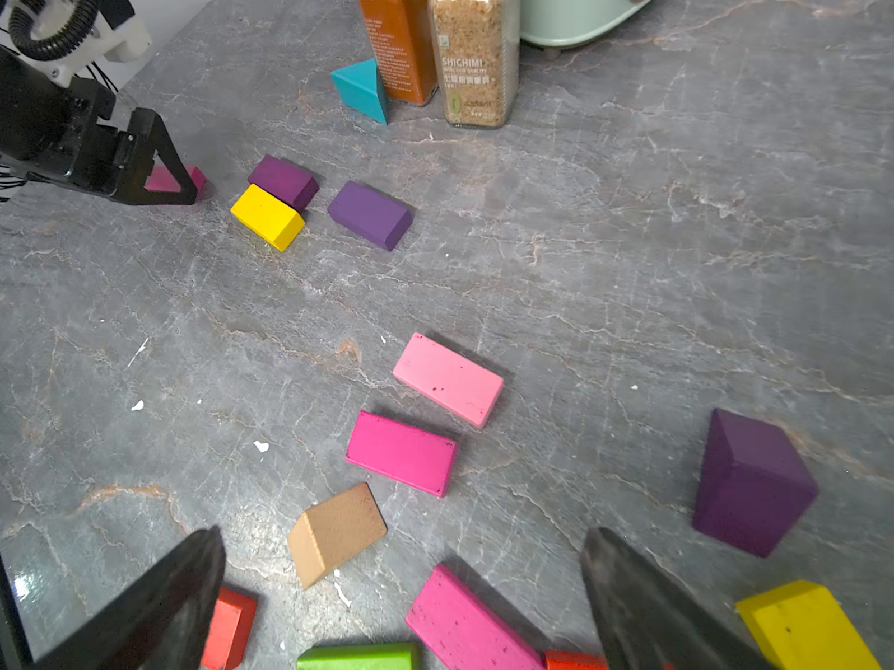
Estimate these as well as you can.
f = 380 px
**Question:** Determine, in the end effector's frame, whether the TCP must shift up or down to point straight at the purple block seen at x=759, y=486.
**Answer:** Down.

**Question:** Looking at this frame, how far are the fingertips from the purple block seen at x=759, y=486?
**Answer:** Approximately 0.163 m.

